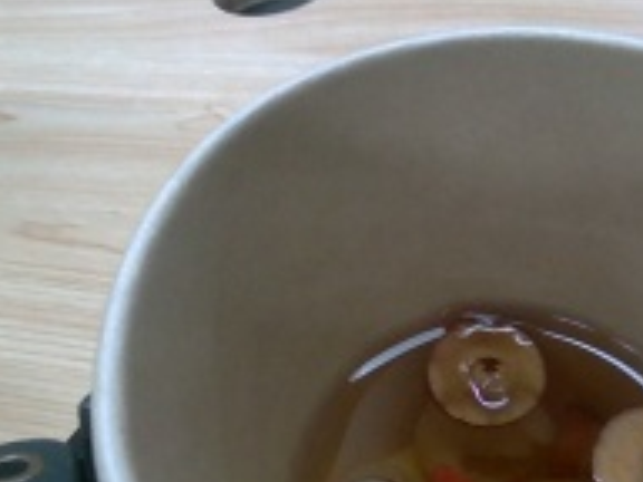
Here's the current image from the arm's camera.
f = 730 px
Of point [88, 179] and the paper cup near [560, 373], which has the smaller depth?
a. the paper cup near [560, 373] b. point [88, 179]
a
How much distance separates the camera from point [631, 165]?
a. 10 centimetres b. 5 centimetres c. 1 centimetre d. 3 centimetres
a
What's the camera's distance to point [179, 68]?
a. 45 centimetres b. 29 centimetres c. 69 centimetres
b
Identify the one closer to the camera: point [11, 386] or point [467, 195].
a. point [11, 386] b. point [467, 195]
b
